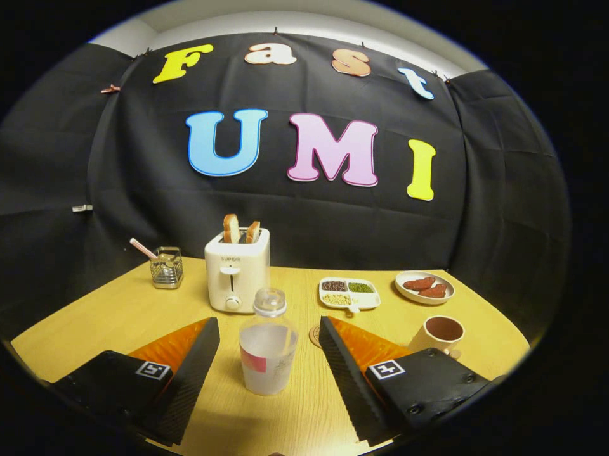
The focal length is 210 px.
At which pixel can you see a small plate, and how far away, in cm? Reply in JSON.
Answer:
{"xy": [425, 287], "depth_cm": 52.3}

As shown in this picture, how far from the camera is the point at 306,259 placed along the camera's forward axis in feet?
2.550

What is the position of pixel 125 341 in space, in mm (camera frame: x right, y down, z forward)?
(-306, 232, 207)

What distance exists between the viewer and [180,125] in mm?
614

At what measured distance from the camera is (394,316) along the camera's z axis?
0.406 meters

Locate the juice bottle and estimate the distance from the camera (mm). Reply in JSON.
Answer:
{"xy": [269, 344], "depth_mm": 157}

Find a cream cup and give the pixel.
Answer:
(440, 334)

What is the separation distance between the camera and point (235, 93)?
2.078 ft

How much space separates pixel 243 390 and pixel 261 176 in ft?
2.291

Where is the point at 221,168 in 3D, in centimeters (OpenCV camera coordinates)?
(-28.9, -24.8, 67.5)

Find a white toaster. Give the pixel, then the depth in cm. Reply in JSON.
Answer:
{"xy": [236, 268], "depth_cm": 34.8}

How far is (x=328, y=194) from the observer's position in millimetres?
750

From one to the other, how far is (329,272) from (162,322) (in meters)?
0.510

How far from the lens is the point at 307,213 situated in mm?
750

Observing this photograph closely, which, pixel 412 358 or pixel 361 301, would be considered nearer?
pixel 412 358

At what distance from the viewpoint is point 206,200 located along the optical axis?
2.240 feet

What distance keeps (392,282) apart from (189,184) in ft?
2.606

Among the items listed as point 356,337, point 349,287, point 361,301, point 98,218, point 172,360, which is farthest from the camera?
point 98,218

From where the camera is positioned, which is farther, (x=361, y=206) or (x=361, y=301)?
(x=361, y=206)

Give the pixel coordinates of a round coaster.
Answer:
(314, 336)

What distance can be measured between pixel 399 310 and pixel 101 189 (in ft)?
3.966

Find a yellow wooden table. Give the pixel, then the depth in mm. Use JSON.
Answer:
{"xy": [116, 316], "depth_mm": 264}

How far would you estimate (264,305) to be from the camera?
16.2 centimetres
